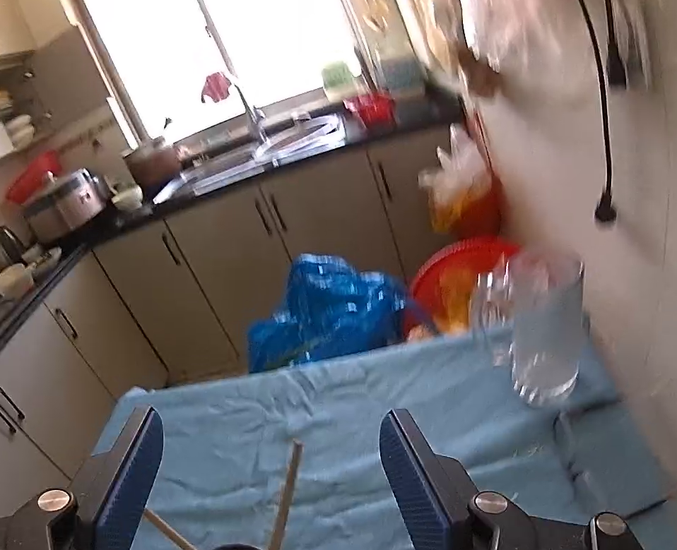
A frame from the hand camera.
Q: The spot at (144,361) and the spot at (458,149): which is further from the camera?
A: The spot at (144,361) is more distant.
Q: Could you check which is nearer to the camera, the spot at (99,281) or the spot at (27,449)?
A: The spot at (27,449) sits closer.
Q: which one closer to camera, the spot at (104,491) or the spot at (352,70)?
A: The spot at (104,491).
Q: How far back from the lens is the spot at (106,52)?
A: 1.63m from the camera.
